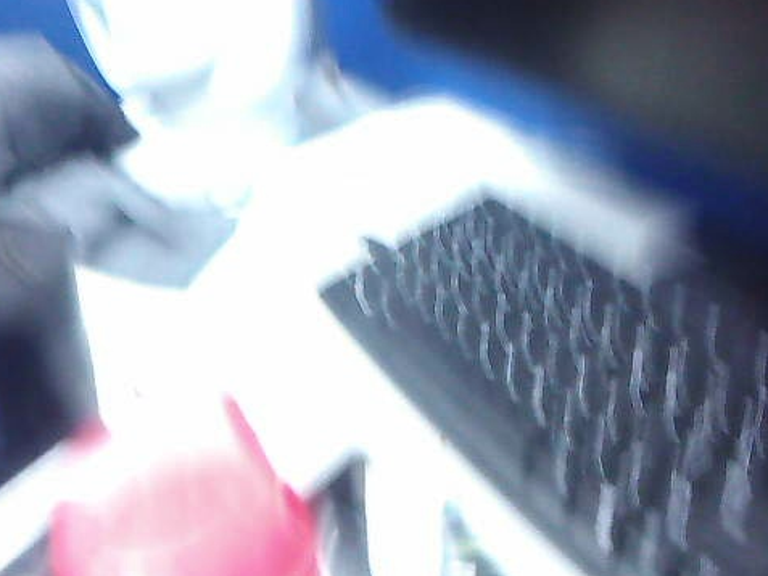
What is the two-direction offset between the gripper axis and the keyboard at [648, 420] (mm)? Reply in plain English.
Shift 151 mm right and 170 mm down.
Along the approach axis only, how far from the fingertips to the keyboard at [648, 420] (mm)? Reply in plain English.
I'd say 178 mm.
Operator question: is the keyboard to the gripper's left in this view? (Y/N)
N
